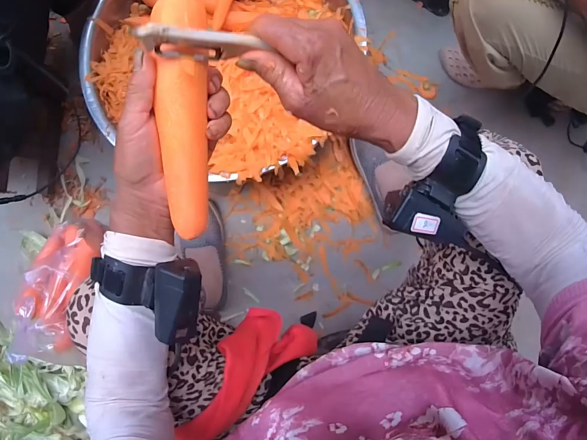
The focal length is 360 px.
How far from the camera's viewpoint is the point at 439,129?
246 millimetres

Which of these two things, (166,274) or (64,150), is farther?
(64,150)

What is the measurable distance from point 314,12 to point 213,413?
27.43 inches

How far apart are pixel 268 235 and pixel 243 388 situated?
399 mm

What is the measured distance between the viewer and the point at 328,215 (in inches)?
29.03

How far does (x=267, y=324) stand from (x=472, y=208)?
31.2cm

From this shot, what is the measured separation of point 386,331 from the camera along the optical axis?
1.515 ft

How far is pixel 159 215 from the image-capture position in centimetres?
27.6

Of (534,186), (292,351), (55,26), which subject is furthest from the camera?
(55,26)

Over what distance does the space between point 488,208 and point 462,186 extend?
1.20 inches

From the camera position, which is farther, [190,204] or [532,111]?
[532,111]

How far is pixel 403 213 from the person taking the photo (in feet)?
0.869

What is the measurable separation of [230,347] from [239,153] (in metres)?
0.322

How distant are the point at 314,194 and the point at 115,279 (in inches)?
20.61

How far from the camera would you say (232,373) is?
37.6cm

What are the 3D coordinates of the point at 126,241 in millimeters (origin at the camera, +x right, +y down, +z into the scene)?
(-129, 20, 263)

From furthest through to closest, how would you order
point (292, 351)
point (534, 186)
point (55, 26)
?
point (55, 26), point (292, 351), point (534, 186)

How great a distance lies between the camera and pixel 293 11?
0.659 meters

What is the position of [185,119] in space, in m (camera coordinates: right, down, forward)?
(-0.075, -0.070, 0.239)

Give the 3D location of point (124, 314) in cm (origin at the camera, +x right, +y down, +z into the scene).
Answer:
(-13.4, 8.2, 26.7)

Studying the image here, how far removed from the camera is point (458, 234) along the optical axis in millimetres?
280

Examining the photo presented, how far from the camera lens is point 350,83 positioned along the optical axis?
0.228 m

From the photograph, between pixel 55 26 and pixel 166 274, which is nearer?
pixel 166 274
